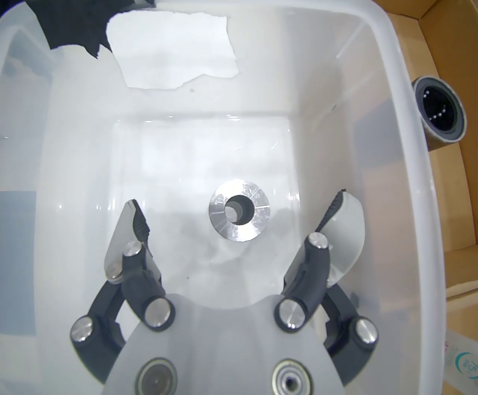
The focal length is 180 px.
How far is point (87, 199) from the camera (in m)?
0.146
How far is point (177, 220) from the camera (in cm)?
15.6
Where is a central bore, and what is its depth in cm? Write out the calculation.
Location: (239, 209)
Opposite edges: (237, 225), (241, 195)
Size in the image = √((241 - 237)² + (225 - 195)²) = 30 px
Real size ≈ 1.9 cm
Distance from the camera = focal length × real size / size in the image = 180 × 1.9 / 30 = 11.4 cm
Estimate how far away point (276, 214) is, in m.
0.162
